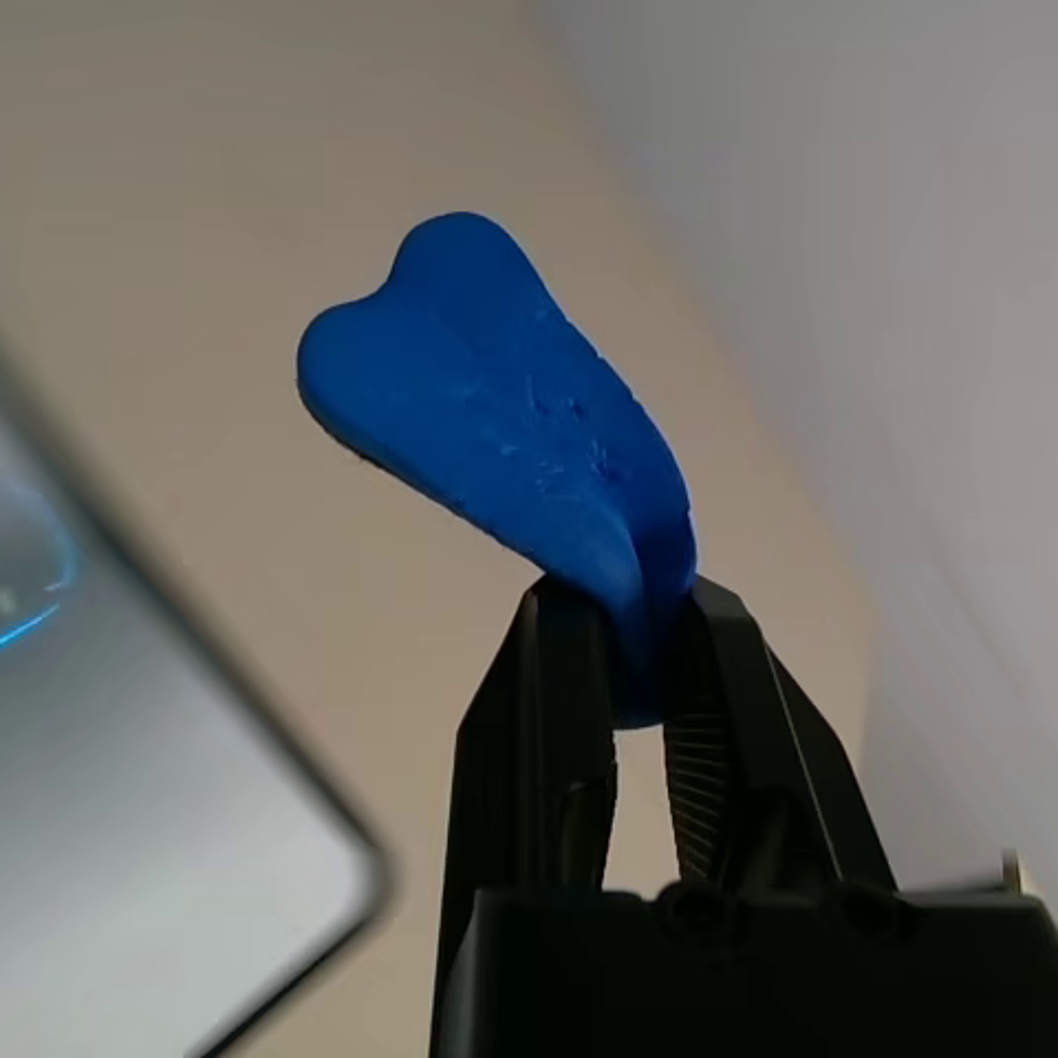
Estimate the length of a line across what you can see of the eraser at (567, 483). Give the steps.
Real size ≈ 5.9 cm
Edges: (376, 292), (684, 599)
Apparent size = √((684 - 376)² + (599 - 292)²) = 435 px
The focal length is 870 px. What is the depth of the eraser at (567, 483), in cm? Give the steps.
Depth = focal length · real size / apparent size = 870 · 5.9 / 435 = 11.8 cm
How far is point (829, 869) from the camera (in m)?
0.08
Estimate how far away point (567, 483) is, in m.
0.12
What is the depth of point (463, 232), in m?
0.12
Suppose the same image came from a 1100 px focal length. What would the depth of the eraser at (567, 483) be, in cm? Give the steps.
Depth = focal length · real size / apparent size = 1100 · 5.9 / 435 = 14.9 cm
